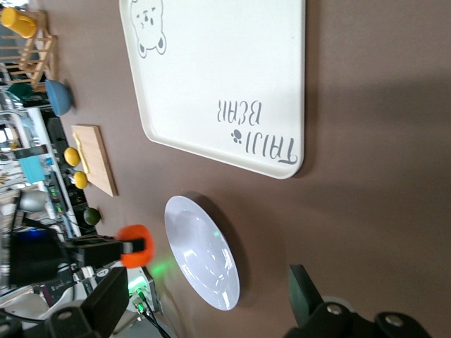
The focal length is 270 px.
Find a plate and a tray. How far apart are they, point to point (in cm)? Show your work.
Plate: at (201, 250), depth ≈ 53.0 cm
Tray: at (218, 66), depth ≈ 34.8 cm
Gap across the image ≈ 29.1 cm
Depth gap = 53.0 - 34.8 = 18.2 cm
Straight-line distance = √(gap across the image² + depth gap²) = √(29.1² + 18.2²) = 34.3 cm
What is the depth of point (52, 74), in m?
1.05
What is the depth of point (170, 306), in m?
0.85
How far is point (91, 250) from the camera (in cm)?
46.7
